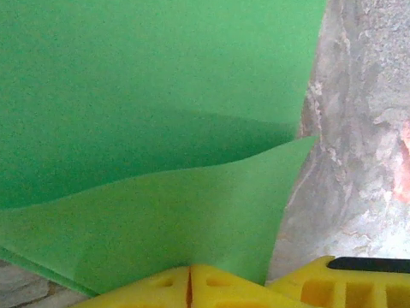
[request] Measure the paper at <108, 81> to the surface at <195, 135>, straight line. Use centimeters.
[reply] 2.5
[request] Which is closer to where the photo was taken from, the surface at <34, 258> or the surface at <398, 139>?
[reply] surface at <34, 258>
[request] Report the depth value at the surface at <257, 43>. Use centimeters.
[reply] 8.5
[request] From the camera's viewpoint, is the surface at <344, 240> closer in than the surface at <192, 16>? Reply YES or NO.
[reply] NO
[request] Straight-line distance, the surface at <399, 214> to the surface at <344, 240> (centimeters)?
[reply] 8.5
[request] Depth-wise, the surface at <195, 135> or the surface at <399, 214>: which comes first?
[reply] surface at <195, 135>
[request] I want to know how far the paper at <108, 81> is from the camera. Use centimeters.
[reply] 6.0
